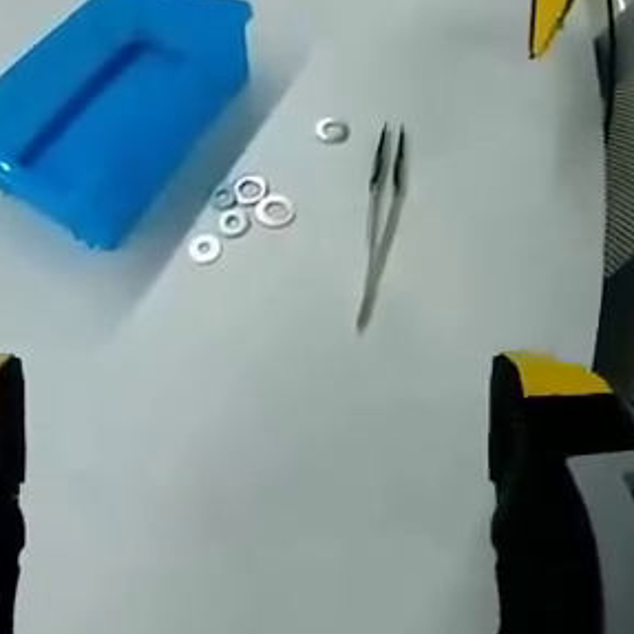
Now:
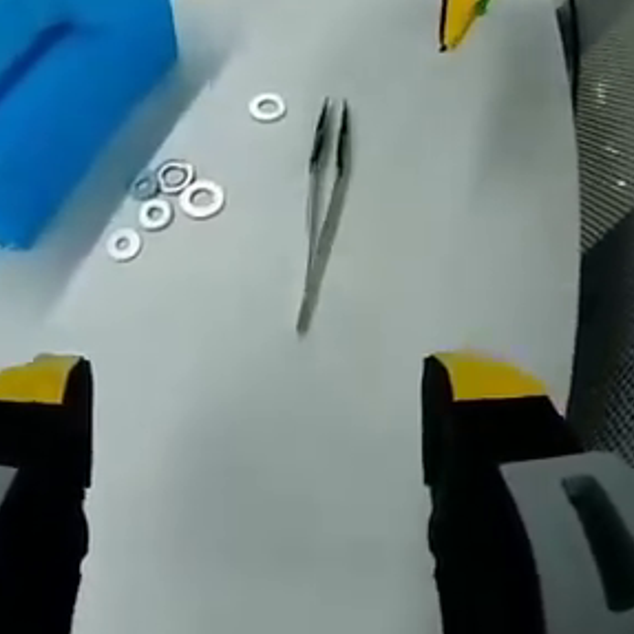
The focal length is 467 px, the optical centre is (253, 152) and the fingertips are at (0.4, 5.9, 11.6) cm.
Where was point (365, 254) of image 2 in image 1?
[421, 264]
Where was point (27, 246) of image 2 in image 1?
[114, 247]
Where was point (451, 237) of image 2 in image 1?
[495, 252]
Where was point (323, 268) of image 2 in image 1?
[380, 275]
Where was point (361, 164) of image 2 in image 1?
[415, 185]
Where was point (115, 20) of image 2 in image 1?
[193, 44]
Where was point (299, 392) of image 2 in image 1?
[357, 383]
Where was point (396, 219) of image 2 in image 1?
[446, 235]
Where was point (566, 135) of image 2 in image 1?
[598, 163]
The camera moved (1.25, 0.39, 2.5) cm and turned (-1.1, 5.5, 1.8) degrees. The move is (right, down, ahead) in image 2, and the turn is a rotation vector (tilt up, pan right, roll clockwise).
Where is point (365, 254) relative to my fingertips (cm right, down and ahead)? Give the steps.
In image 1: (421, 264)
Lens distortion: too large to triangulate
Estimated depth ≈ 18.7 cm
Right of the camera ≈ 4.6 cm
Down from the camera ≈ 4.2 cm
From the fingertips = (right, down, depth) − fingertips = (4.6, 4.2, 18.7) − (0.4, 5.9, 11.6) = (4.2, -1.7, 7.1) cm
Between the fingers? no
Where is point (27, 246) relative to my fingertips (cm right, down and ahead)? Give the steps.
In image 1: (114, 247)
Lens distortion: too large to triangulate
Estimated depth ≈ 19.4 cm
Right of the camera ≈ -10.4 cm
Down from the camera ≈ 4.3 cm
From the fingertips = (right, down, depth) − fingertips = (-10.4, 4.3, 19.4) − (0.4, 5.9, 11.6) = (-10.8, -1.6, 7.8) cm
Between the fingers? no
